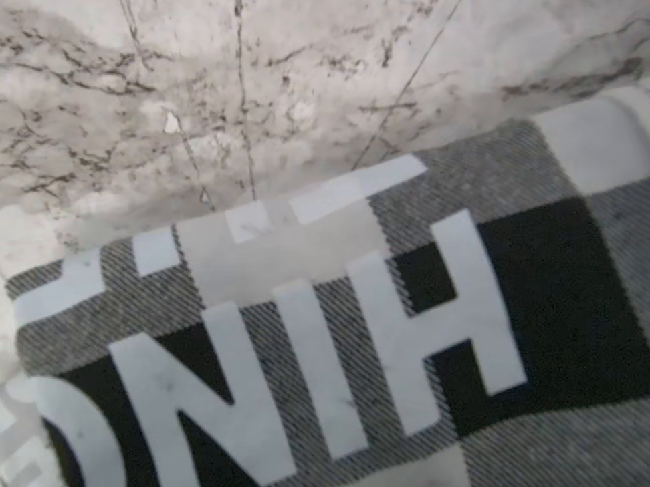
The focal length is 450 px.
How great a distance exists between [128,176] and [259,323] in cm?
5.2

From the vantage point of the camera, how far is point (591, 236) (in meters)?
0.095

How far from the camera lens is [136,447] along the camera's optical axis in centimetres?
8.0

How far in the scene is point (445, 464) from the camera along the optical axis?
3.40 inches

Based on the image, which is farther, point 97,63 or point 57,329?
point 97,63

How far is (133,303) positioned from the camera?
8.5 cm

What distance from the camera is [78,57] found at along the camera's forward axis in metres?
0.111

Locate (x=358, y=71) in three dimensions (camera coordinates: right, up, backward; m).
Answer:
(0.007, 0.038, -0.115)

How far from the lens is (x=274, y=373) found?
0.279 feet

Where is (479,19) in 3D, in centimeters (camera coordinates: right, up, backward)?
(3.5, 4.9, -11.8)

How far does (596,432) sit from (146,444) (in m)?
0.085

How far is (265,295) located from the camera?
8.7 cm

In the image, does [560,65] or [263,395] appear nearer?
[263,395]

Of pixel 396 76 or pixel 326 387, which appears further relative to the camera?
pixel 396 76

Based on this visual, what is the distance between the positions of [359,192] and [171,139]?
0.049m

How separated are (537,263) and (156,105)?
9.2 cm

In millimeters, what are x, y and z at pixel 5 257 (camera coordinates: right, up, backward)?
(-81, -3, -104)

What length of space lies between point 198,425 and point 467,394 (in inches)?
2.04

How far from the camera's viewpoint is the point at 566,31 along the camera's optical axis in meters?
0.120

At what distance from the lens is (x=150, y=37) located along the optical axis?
0.113 metres

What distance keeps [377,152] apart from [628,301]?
58mm
